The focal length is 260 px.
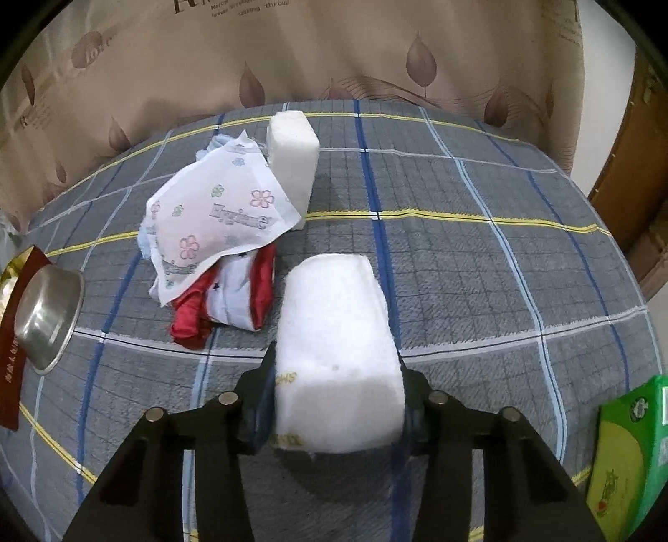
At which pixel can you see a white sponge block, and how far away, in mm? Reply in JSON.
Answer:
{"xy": [334, 334], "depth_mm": 97}

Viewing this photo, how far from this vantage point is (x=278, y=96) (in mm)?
313

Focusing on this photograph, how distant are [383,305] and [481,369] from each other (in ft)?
0.231

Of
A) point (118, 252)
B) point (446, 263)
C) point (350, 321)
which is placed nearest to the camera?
point (350, 321)

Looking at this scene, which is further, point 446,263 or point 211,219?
point 446,263

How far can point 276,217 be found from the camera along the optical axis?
0.419ft

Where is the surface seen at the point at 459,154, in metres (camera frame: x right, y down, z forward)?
(0.152, -0.153, 0.251)

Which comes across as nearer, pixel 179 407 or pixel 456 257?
pixel 179 407

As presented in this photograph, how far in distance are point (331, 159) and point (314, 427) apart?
238 millimetres

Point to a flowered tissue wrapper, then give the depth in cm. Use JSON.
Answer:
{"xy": [217, 209], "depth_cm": 12.4}

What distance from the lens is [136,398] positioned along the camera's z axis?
111 mm

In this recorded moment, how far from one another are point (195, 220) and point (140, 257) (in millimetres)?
107

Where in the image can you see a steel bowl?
(46,317)

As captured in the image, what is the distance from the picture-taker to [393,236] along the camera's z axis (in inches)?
6.90

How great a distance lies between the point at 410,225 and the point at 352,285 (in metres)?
0.098

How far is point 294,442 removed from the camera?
81 mm

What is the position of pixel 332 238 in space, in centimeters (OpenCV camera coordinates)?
(0.0, -3.1, 17.6)

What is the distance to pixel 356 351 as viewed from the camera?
0.093 meters

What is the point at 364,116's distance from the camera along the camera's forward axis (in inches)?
11.89

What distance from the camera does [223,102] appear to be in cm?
31.3

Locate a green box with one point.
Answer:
(626, 455)
